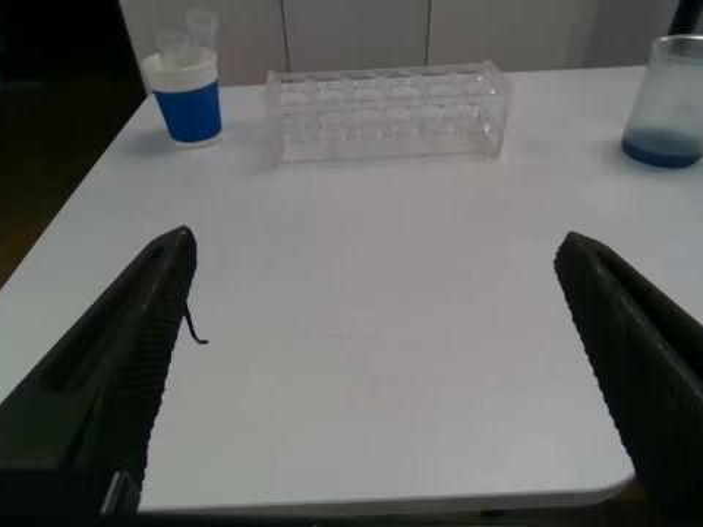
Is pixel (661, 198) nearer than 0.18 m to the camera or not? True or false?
false

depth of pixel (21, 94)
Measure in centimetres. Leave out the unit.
268.8

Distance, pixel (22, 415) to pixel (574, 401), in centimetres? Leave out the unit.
28.5

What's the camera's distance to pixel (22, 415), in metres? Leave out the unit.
0.065

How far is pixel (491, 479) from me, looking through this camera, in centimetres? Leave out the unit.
24.7

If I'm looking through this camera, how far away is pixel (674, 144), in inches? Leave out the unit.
17.9

